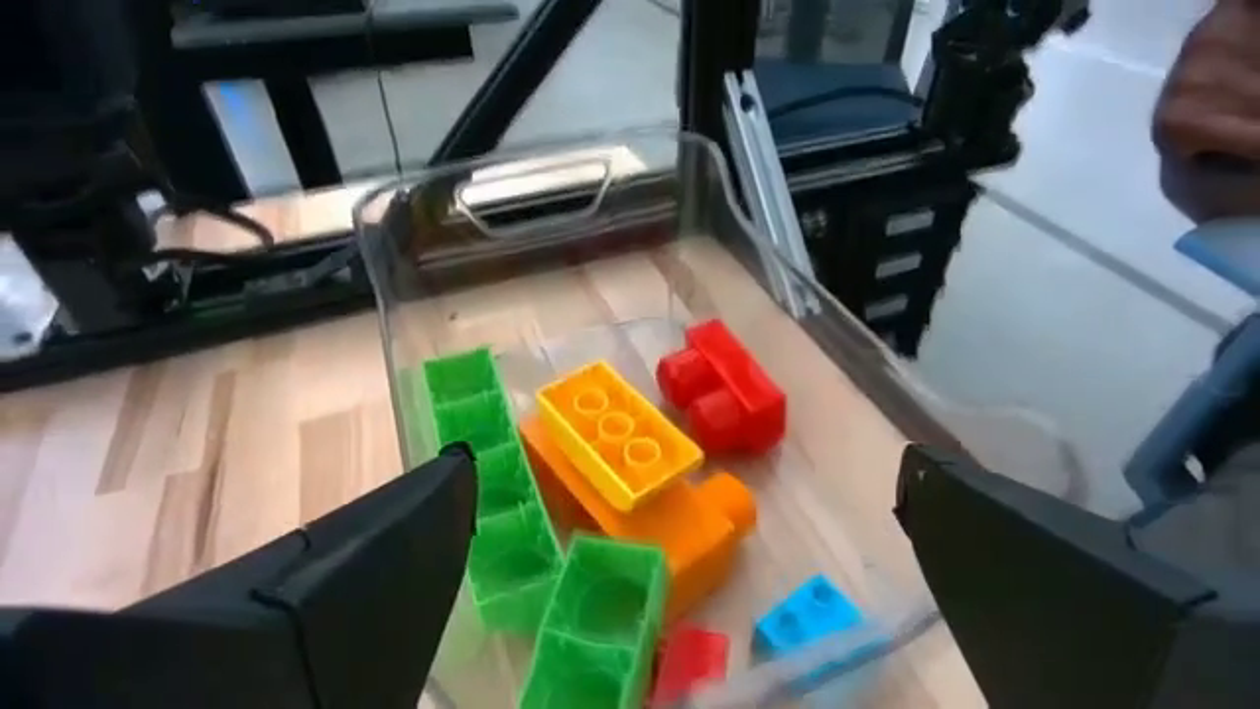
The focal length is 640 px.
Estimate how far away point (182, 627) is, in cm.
4.5
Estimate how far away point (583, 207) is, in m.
0.437
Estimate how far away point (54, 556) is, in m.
0.263
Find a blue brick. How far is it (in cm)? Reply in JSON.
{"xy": [816, 611], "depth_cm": 22.2}
